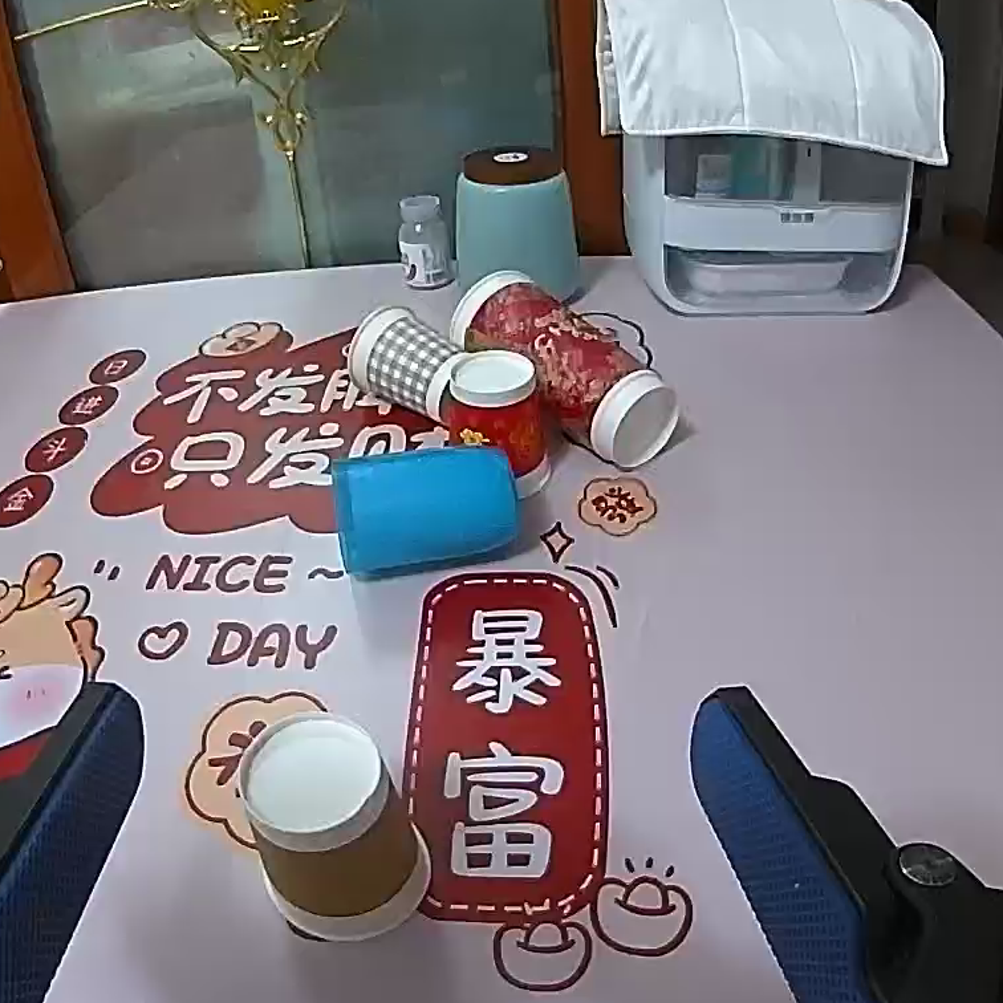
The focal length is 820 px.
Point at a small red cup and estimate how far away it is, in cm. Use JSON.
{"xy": [487, 407], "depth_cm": 49.6}
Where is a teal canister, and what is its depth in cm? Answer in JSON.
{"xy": [510, 198], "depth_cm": 67.0}
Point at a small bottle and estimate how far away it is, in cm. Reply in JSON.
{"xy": [429, 263], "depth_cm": 78.9}
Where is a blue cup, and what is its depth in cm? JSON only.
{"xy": [406, 508], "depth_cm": 45.5}
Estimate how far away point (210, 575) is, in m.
0.50
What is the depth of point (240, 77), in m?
0.80
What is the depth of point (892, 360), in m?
0.63
